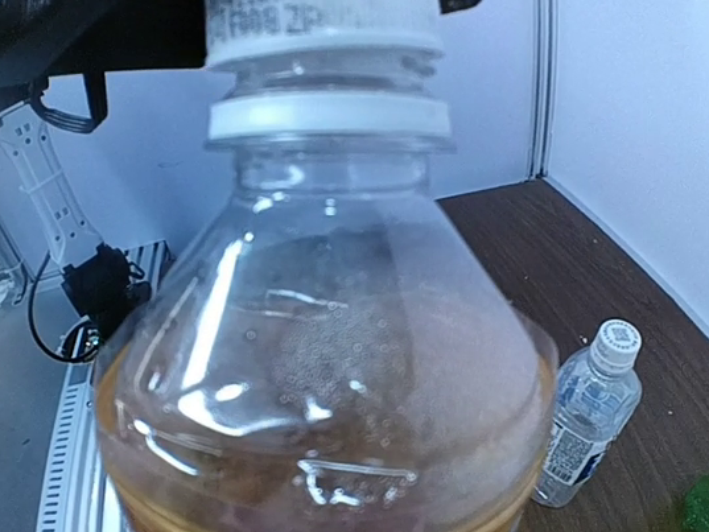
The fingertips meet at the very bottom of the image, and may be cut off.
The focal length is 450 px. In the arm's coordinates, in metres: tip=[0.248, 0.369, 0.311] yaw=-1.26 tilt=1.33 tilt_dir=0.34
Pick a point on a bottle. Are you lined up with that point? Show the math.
Bottle: at (600, 388)
Spot straight below the gripper: (318, 519)
Error right in the image ≈ 0.165 m
Error up in the image ≈ 0.106 m
Image right, in the arm's axes = (cos(yaw), sin(yaw)) = (cos(-1.26), sin(-1.26)) = (0.306, -0.952)
Image up, in the arm's axes = (-sin(yaw), cos(yaw)) = (0.952, 0.306)
Move = error right × image right + error up × image up = 0.165 × (0.306, -0.952) + 0.106 × (0.952, 0.306) = (0.151, -0.125) m
New position = tip + move = (0.248, 0.369) + (0.151, -0.125) = (0.399, 0.244) m
Distance to move = √(0.151² + (-0.125)²) = 0.196 m
Lined up (within 0.02 m)? 0.196 ≥ 0.02, so no
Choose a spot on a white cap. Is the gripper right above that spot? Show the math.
White cap: at (614, 349)
Spot straight below the gripper: (318, 519)
Error right in the image ≈ 0.167 m
Error up in the image ≈ 0.110 m
Image right, in the arm's axes = (cos(yaw), sin(yaw)) = (cos(-1.26), sin(-1.26)) = (0.306, -0.952)
Image up, in the arm's axes = (-sin(yaw), cos(yaw)) = (0.952, 0.306)
Move = error right × image right + error up × image up = 0.167 × (0.306, -0.952) + 0.110 × (0.952, 0.306) = (0.156, -0.125) m
New position = tip + move = (0.248, 0.369) + (0.156, -0.125) = (0.404, 0.244) m
Distance to move = √(0.156² + (-0.125)²) = 0.200 m
Lined up (within 0.02 m)? 0.200 ≥ 0.02, so no
